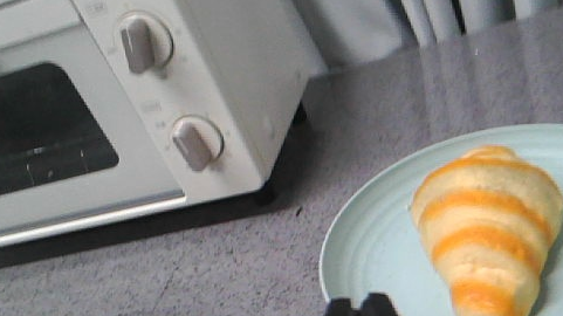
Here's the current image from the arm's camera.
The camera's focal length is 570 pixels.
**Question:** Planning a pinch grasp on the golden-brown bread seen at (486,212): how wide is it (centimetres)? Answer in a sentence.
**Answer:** Side to side, the width of the golden-brown bread seen at (486,212) is about 7.3 cm.

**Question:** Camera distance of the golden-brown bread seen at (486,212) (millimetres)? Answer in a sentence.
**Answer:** The range from the camera to the golden-brown bread seen at (486,212) is 294 mm.

